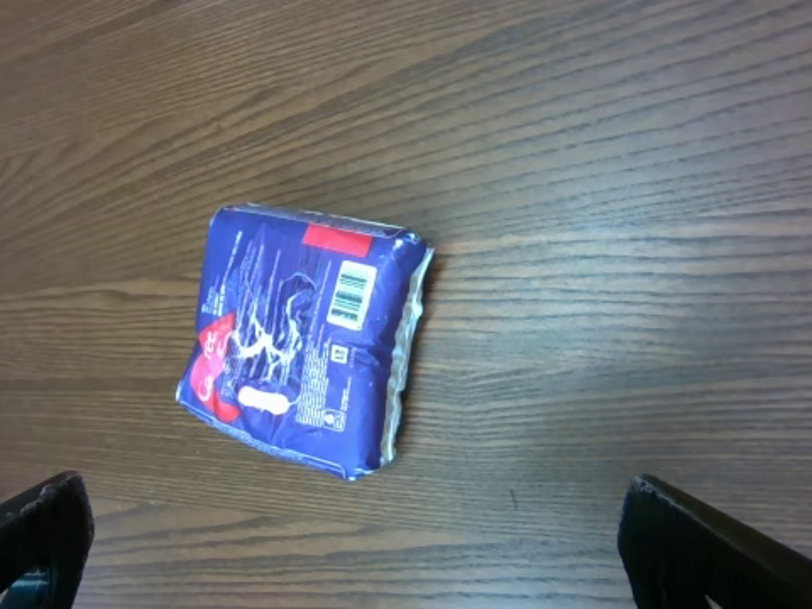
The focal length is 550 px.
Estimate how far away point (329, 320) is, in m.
0.281
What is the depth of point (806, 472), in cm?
24.6
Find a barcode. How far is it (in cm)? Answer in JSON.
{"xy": [347, 310], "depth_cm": 27.9}
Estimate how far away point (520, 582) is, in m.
0.292
